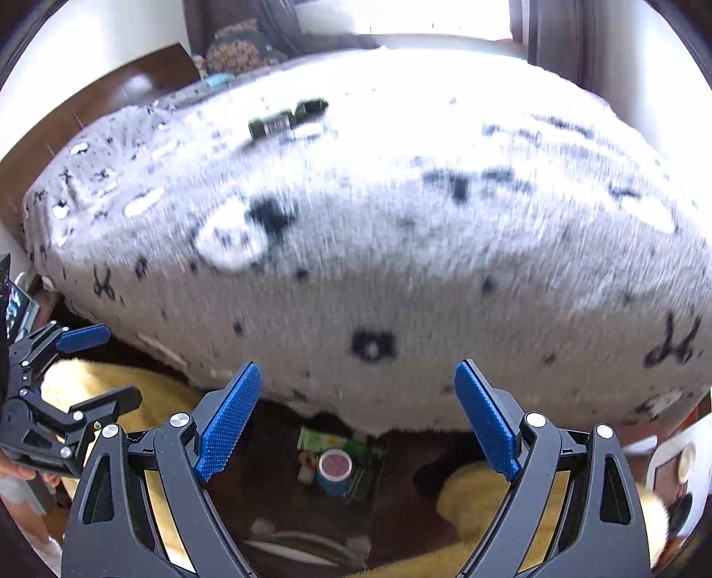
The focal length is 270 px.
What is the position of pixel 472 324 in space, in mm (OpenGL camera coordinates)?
(64, -18, -140)

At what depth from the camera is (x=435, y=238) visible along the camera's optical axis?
0.149 m

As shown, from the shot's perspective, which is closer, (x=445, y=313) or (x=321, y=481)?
(x=445, y=313)

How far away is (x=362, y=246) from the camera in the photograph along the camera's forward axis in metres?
0.157

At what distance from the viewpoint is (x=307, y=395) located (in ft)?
0.797

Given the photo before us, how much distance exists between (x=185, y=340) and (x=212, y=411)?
7.44 inches

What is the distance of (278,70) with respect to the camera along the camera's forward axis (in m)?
0.965

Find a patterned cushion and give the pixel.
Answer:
(245, 46)

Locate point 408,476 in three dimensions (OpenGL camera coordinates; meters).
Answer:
(0.105, -0.362, -0.443)

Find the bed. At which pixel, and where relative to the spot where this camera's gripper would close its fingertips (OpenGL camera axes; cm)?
(287, 119), offset (-9.2, 26.7, -17.8)

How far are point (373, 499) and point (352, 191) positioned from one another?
53.6 centimetres

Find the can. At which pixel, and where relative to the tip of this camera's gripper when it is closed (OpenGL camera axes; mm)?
[334,464], offset (-41, -304, -335)

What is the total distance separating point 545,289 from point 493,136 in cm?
18.4

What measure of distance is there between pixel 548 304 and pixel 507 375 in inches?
2.09

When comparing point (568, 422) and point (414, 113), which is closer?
point (568, 422)

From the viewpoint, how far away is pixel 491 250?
0.137 m

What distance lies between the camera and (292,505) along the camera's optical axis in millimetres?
429

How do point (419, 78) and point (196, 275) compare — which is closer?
point (196, 275)

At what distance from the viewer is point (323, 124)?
29.6 centimetres

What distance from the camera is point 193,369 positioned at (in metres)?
0.290
